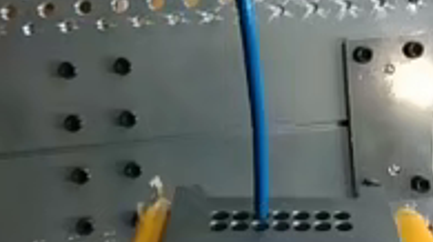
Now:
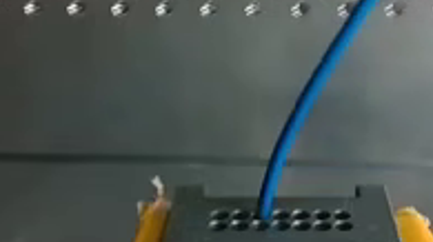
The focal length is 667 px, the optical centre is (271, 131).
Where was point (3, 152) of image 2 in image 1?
out of view
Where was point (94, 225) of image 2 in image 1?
out of view
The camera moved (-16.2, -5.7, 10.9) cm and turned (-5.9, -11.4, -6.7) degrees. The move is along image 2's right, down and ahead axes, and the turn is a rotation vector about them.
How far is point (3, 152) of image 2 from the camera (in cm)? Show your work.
Match in image 1: out of view, so can't triangulate
Estimated depth ≈ 31.6 cm
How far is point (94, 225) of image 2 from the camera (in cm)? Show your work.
Match in image 1: out of view, so can't triangulate
Estimated depth ≈ 31.9 cm
